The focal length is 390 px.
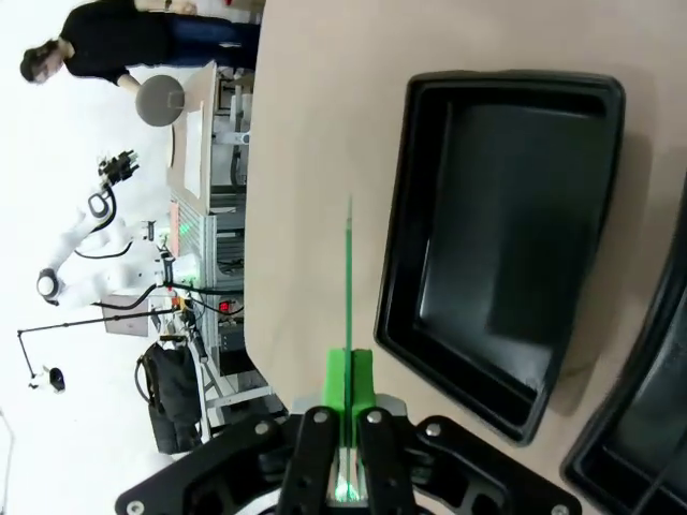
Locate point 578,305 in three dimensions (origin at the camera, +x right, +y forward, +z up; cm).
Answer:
(10.6, 15.1, -1.7)

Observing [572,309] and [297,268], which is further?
[297,268]

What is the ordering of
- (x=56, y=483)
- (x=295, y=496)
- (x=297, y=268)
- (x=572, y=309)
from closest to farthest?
(x=295, y=496) < (x=572, y=309) < (x=297, y=268) < (x=56, y=483)

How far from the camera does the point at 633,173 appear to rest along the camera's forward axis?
145 mm

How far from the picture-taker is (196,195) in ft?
4.71

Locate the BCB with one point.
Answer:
(349, 281)

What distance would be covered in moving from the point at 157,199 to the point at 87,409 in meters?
1.70

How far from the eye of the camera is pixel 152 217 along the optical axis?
97.99 inches

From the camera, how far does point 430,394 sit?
0.921ft

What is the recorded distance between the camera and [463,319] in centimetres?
24.7

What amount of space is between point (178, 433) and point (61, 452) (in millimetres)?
1189

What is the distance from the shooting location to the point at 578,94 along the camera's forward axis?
0.473 ft

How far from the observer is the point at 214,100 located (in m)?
1.23

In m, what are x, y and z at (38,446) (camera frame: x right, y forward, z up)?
(-2.437, 2.125, -1.426)

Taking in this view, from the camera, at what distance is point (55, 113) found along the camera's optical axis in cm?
195.1

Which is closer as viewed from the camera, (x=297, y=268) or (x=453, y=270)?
(x=453, y=270)

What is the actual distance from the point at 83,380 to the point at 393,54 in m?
3.00

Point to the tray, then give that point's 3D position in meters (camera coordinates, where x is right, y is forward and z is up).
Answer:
(505, 247), at (0.096, 0.215, 0.013)

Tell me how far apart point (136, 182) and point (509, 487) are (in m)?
2.82
